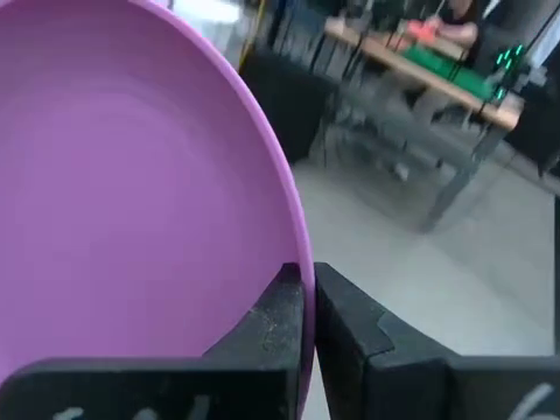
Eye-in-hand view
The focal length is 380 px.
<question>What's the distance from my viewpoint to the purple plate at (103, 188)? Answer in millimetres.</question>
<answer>around 147 mm</answer>
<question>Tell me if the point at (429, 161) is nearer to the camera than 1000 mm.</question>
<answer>no</answer>
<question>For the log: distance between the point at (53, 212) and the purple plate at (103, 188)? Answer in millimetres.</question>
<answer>around 27 mm</answer>
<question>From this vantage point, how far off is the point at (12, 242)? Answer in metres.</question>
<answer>around 0.159 m</answer>
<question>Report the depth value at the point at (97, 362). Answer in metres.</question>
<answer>around 0.036 m</answer>
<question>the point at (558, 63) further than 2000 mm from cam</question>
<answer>yes</answer>
